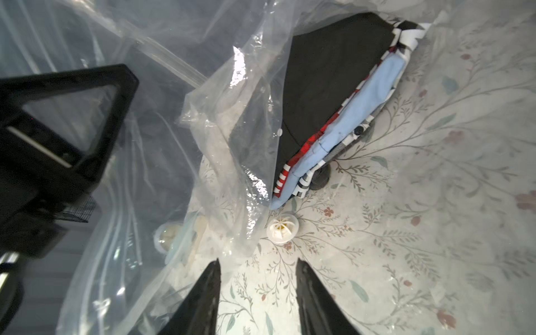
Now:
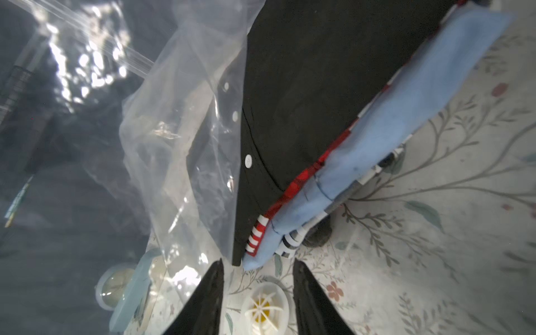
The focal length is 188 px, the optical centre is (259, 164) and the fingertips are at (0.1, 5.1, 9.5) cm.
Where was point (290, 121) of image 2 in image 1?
[305, 108]
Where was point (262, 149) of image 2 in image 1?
[288, 124]
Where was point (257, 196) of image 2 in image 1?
[285, 151]
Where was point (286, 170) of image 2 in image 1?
[302, 136]
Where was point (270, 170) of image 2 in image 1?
[294, 135]
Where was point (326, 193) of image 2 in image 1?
[324, 148]
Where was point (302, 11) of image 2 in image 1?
[315, 46]
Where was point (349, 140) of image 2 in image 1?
[337, 119]
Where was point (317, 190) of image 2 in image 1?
[319, 147]
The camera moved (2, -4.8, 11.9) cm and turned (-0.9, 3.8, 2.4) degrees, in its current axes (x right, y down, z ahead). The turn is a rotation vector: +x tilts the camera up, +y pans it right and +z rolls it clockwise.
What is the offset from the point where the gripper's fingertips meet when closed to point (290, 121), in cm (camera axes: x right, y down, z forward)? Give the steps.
In image 1: (305, 108)
Lens distortion: small, but non-square pixels can throw off triangulation
Estimated depth: about 15.2 cm
Right of the camera: about 2.5 cm
Down from the camera: about -3.2 cm
From the fingertips = (right, down, depth) - fingertips = (2.5, -3.2, 15.2) - (0.1, 5.1, 9.5) = (2.4, -8.3, 5.7) cm
Would closing now pinch that exact spot? no
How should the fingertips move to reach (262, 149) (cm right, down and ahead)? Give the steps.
In image 1: (288, 124)
Lens distortion: small, but non-square pixels can throw off triangulation
Estimated depth: about 16.6 cm
Right of the camera = (x - centre x) * depth / focal length = (262 - 259) * 16.6 / 188 = 0.3 cm
Down from the camera = (y - centre y) * depth / focal length = (149 - 164) * 16.6 / 188 = -1.3 cm
From the fingertips = (right, down, depth) - fingertips = (0.3, -1.3, 16.6) - (0.1, 5.1, 9.5) = (0.2, -6.4, 7.1) cm
Would closing now pinch that exact spot? no
